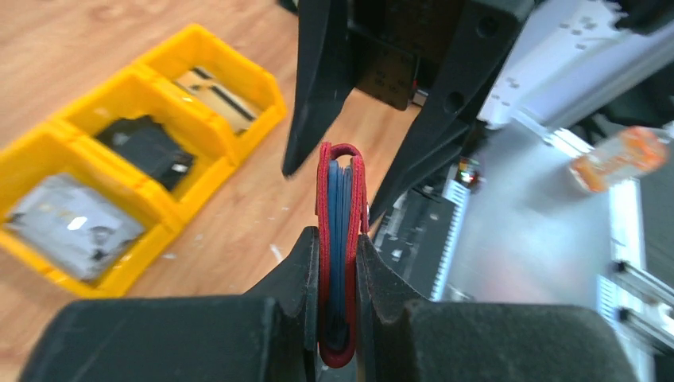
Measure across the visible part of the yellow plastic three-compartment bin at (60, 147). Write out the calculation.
Real size ~ 18.5 cm
Opposite edges: (73, 103), (194, 214)
Apparent size = sqrt((194 - 73)**2 + (214 - 103)**2) = 164 px
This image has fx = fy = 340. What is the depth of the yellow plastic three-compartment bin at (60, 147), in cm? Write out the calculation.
Depth = focal length * real size / apparent size = 340 * 18.5 / 164 = 38.4 cm
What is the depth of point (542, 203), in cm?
73.0
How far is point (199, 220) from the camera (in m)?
0.464
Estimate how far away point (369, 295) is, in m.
0.079
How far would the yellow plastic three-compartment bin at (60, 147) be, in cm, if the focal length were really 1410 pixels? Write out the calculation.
Depth = focal length * real size / apparent size = 1410 * 18.5 / 164 = 159.1 cm
